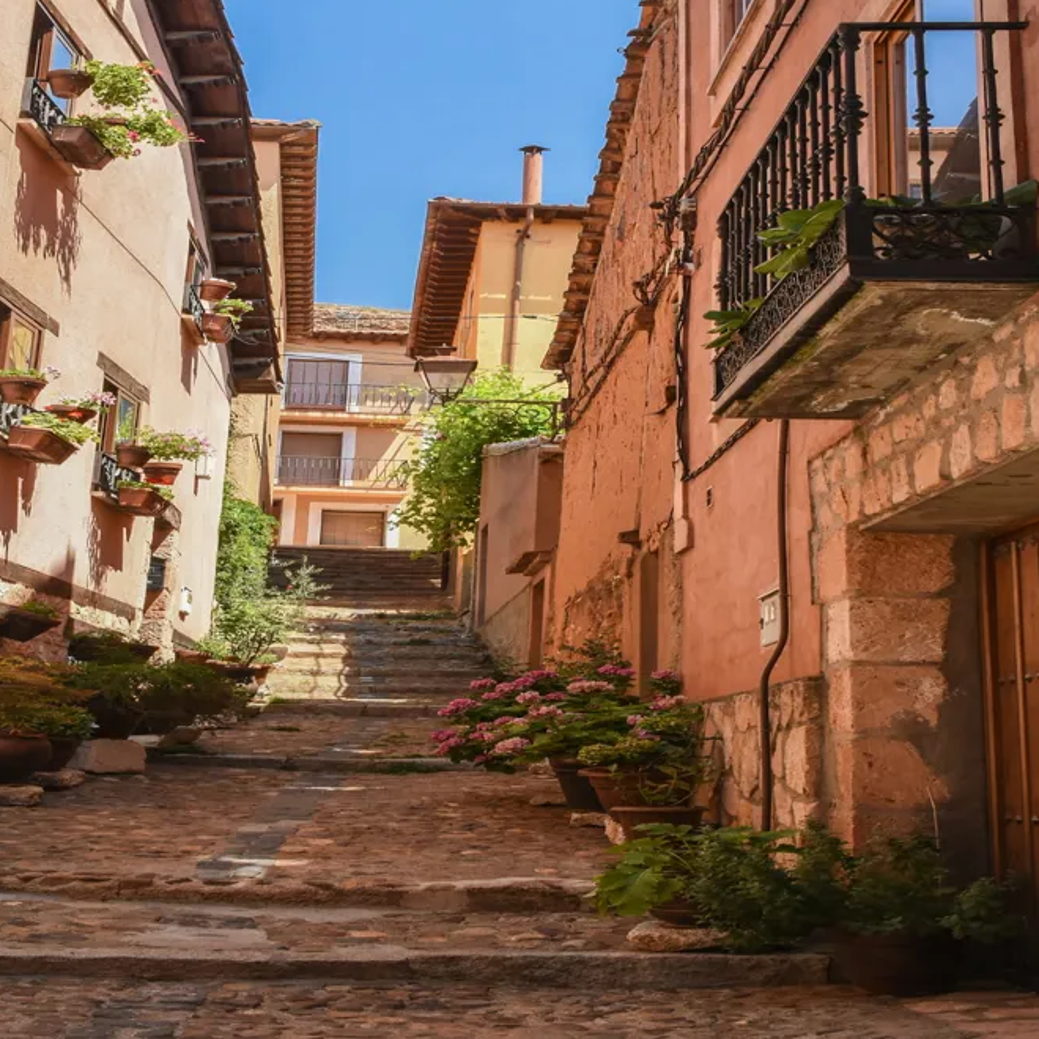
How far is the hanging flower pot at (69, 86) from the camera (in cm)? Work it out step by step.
Endpoints: (45, 81), (92, 81)
Real size ≈ 36.5 cm
Size in the image = 92 - 45 = 47 px
Focal length ≈ 1470 px
Depth = focal length · real size / size in the image = 1470 · 36.5 / 47 = 1141.6 cm
